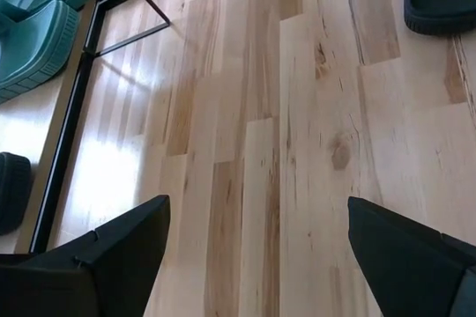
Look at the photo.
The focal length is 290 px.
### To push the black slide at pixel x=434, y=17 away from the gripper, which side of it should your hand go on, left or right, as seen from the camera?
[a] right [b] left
[b]

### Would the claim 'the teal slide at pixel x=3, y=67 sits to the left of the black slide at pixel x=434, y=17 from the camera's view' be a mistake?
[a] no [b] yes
[a]

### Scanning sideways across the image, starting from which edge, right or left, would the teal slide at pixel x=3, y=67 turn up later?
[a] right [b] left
[a]

